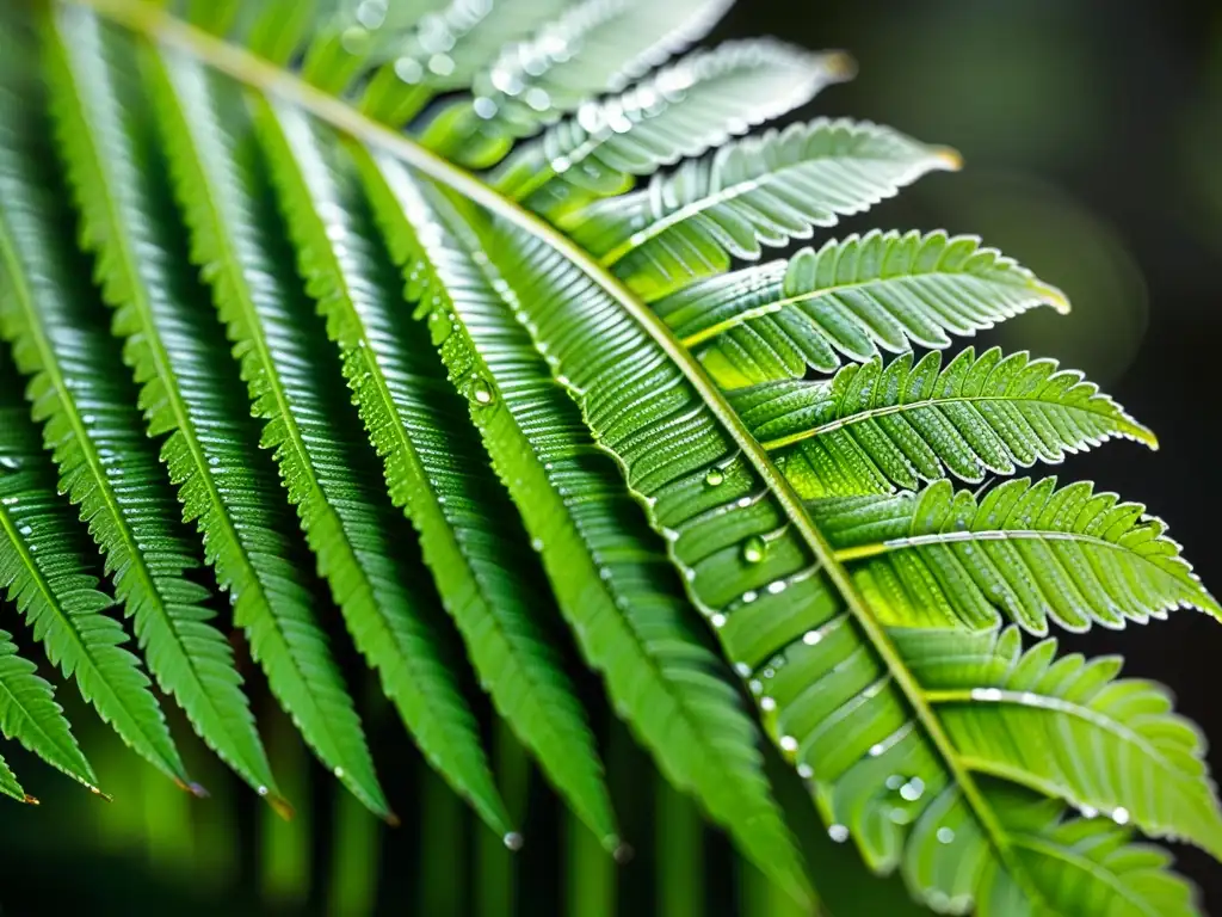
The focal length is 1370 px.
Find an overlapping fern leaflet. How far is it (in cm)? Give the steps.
Location: (313, 422)
Opposite edges: (166, 61), (503, 831)
Span in the image = √((503 - 166)² + (831 - 61)²) = 841 px
Physical span ≈ 8.5 cm
Depth = focal length · physical span / span in the image = 1370 · 8.5 / 841 = 13.8 cm
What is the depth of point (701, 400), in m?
0.135
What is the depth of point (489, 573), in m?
0.127
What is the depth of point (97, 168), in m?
0.164
